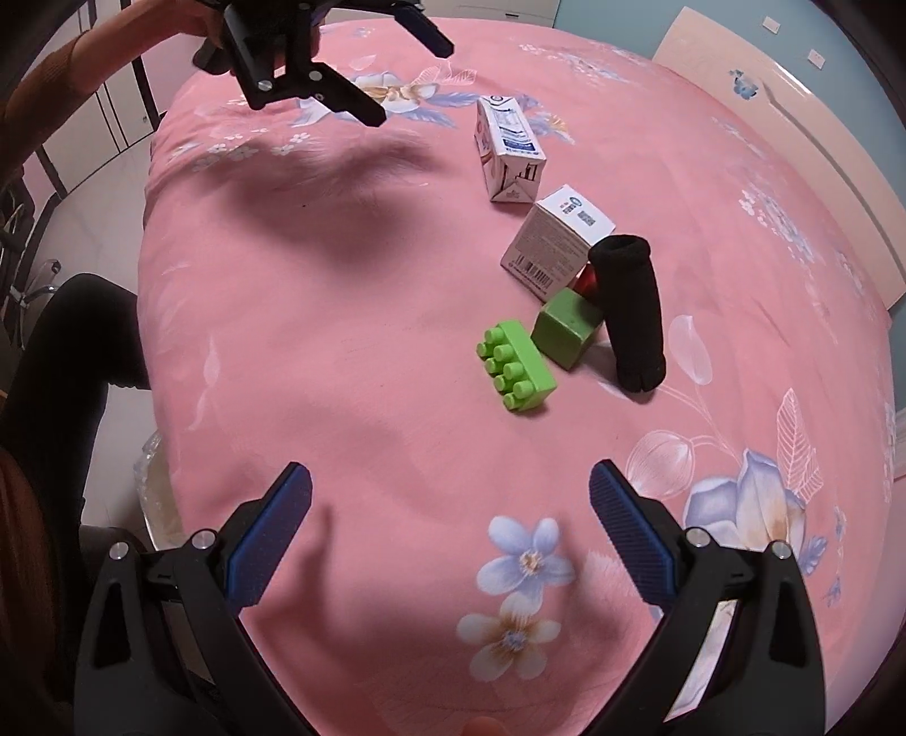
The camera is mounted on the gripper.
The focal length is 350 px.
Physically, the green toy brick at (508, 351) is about 4.5 cm in length.
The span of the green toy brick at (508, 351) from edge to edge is 2.7 cm.
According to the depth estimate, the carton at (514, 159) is 21.1 cm from the camera.
